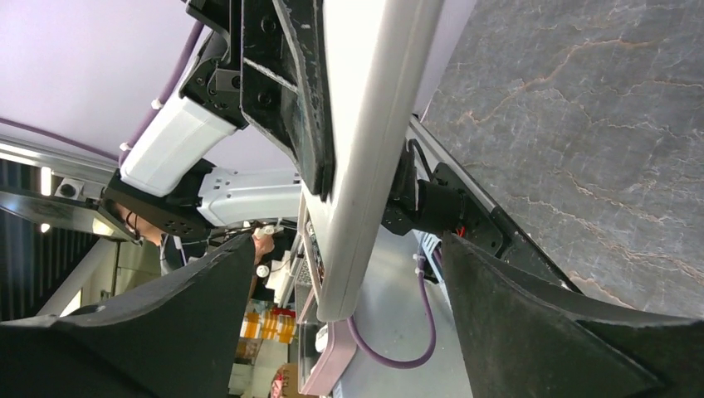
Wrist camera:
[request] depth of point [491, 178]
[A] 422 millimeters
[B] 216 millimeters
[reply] A
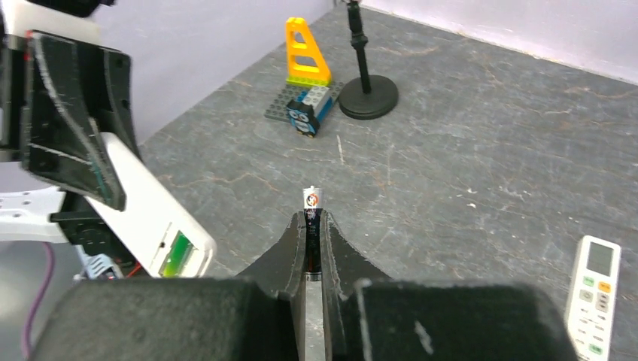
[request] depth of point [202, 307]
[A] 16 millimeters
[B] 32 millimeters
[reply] B
